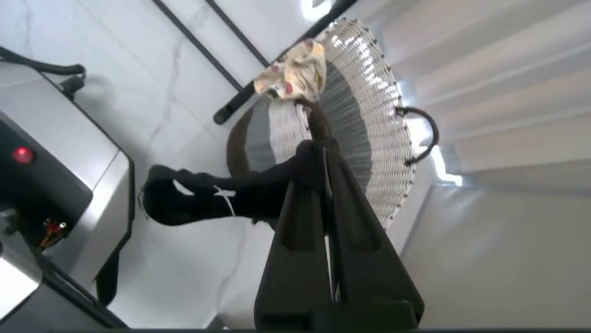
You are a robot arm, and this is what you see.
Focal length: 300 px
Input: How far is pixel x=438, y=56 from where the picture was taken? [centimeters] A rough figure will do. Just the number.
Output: 109
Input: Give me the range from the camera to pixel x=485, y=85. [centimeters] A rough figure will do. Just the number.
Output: 104
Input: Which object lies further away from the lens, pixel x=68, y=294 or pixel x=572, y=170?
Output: pixel x=572, y=170
